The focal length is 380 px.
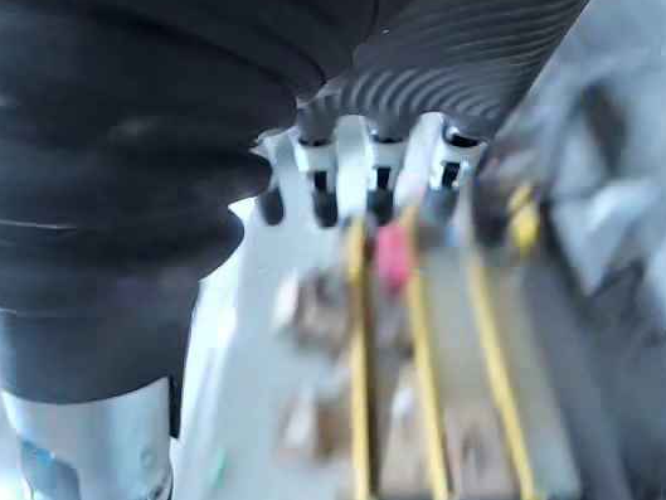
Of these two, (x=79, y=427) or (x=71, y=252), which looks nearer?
(x=71, y=252)

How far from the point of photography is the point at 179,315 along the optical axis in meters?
0.078

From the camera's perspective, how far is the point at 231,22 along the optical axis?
5.5cm

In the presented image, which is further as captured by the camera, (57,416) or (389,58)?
(57,416)

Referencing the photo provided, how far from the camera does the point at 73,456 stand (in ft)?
0.306

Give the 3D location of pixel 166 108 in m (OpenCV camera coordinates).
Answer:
(-0.022, -0.019, 0.051)

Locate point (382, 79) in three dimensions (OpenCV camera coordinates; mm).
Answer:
(9, -32, 72)

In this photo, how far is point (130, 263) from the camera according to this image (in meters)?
0.066

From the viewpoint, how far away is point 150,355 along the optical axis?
7.9 cm

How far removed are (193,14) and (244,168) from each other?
0.087 feet

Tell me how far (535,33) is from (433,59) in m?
0.016

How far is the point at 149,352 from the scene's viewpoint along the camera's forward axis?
0.256ft

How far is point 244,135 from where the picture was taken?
0.063 meters

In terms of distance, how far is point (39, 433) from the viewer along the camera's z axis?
8.6cm

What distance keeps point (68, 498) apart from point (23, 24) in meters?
0.094

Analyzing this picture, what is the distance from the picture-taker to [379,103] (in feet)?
0.255

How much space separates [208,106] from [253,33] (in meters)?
0.012

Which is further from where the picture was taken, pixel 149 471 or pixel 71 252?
pixel 149 471

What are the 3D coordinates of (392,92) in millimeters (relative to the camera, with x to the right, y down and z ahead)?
(11, -30, 73)

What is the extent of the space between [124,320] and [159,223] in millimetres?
20
